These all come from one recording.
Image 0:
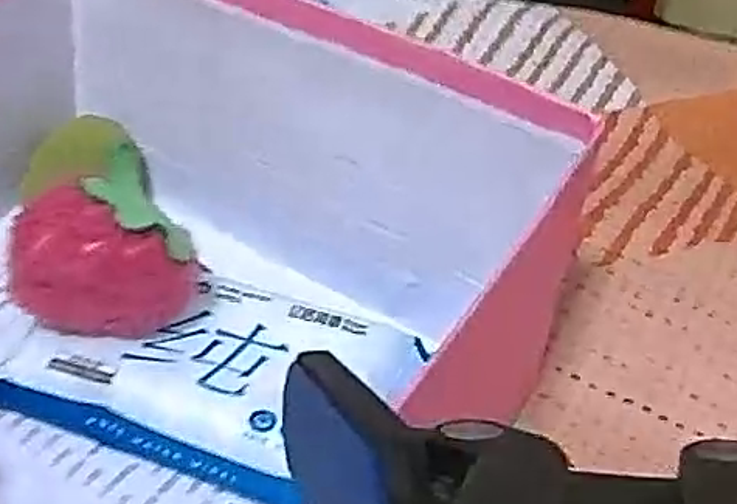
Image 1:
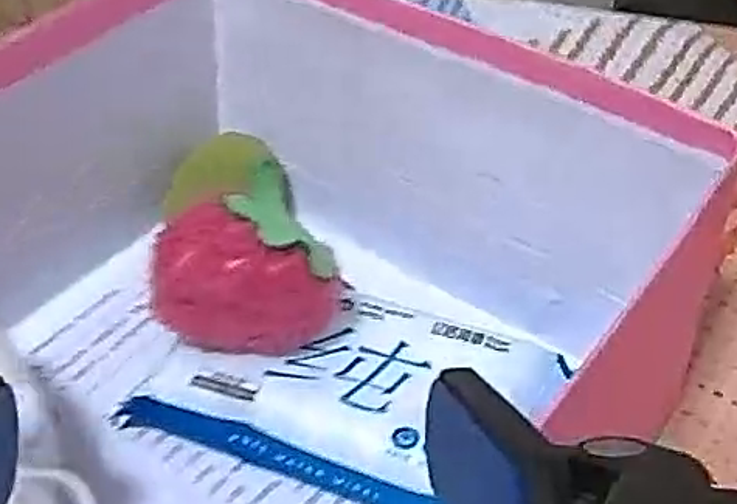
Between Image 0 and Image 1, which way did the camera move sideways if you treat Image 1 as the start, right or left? right
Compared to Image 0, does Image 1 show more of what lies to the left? yes
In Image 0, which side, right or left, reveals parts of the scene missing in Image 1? right
